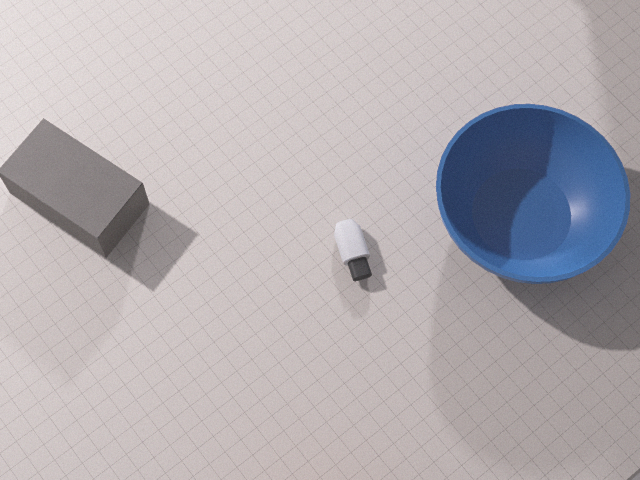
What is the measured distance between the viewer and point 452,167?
700mm

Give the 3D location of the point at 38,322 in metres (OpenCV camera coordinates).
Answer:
(-0.173, 0.051, 0.684)

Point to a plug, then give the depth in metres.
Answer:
(353, 249), 0.692 metres

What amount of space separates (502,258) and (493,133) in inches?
3.18

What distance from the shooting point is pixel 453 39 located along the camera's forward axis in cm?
76.3

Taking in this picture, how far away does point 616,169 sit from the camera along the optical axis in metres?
0.686

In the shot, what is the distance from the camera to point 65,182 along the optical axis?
682 mm

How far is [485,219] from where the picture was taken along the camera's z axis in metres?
0.710

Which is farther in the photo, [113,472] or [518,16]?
[518,16]

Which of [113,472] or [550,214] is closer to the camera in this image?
[113,472]

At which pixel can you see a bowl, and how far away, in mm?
[532, 193], 717 mm

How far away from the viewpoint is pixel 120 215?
2.233ft

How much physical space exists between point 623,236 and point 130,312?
1.037ft

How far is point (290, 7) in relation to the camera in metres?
0.770

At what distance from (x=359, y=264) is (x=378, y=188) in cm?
5.9

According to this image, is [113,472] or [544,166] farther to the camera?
[544,166]

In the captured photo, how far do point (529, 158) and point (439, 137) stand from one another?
0.199ft

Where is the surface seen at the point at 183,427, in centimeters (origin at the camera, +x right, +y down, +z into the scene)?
(-8.1, 11.2, 66.2)

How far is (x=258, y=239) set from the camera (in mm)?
707
